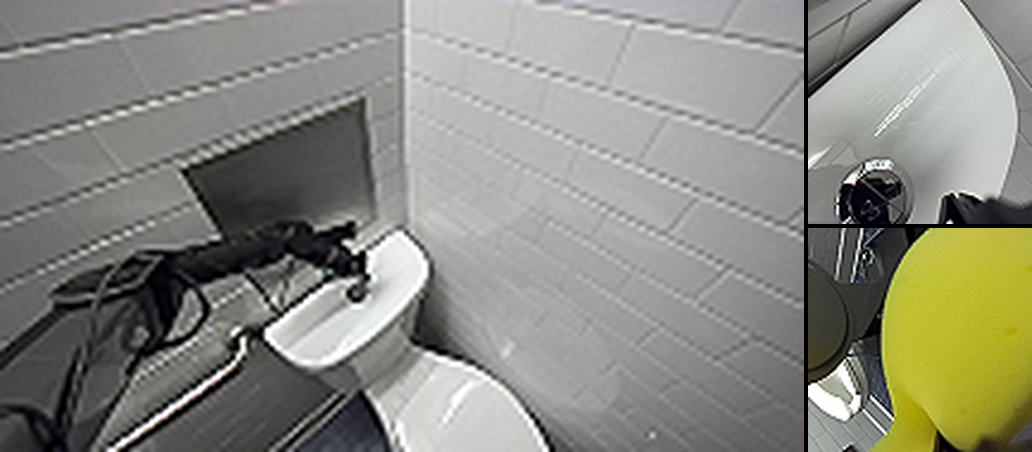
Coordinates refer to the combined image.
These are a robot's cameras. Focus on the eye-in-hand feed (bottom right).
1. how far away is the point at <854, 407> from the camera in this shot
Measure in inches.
I'd say 31.4 in.
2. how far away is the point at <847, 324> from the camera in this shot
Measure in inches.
I'd say 8.8 in.
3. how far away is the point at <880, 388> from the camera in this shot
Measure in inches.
I'd say 47.3 in.
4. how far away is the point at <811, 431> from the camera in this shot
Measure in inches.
I'd say 45.6 in.
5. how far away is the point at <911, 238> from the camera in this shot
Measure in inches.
I'd say 25.2 in.
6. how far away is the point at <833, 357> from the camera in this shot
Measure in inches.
I'd say 8.1 in.
